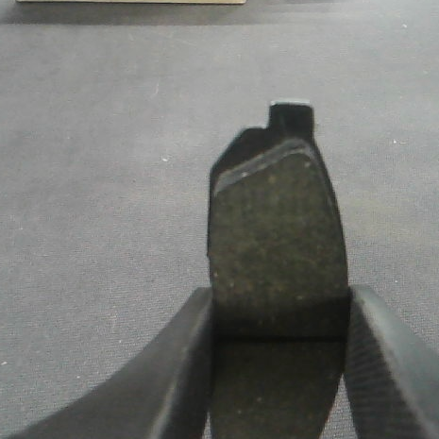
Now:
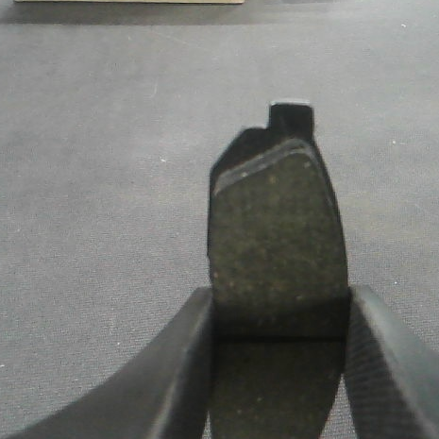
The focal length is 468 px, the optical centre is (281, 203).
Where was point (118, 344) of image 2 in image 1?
[120, 341]
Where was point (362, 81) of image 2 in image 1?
[362, 81]
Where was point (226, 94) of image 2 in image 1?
[227, 94]
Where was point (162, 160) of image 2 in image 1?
[164, 159]
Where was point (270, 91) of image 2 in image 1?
[271, 90]
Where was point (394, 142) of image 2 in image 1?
[394, 141]
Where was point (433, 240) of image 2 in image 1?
[434, 239]
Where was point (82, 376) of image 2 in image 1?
[84, 373]
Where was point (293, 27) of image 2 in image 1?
[294, 27]
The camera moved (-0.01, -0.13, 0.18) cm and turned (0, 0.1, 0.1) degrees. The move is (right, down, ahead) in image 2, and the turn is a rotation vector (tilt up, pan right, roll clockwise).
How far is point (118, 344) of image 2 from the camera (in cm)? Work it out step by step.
Same point in image 1: (120, 341)
Lens distortion: small
With the camera's turn undone = (120, 341) rotated by (0, -0.1, -0.1) degrees = (119, 341)
Disparity in y = 341 - 344 = -3 px, too small to triangulate
Estimated depth: about 35.0 cm
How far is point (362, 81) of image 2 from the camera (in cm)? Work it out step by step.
Same point in image 1: (362, 81)
Lens distortion: small
With the camera's turn undone = (362, 81) rotated by (0, -0.1, -0.1) degrees = (361, 81)
Disparity in x = 361 - 362 = -1 px, too small to triangulate
Estimated depth: about 70.0 cm
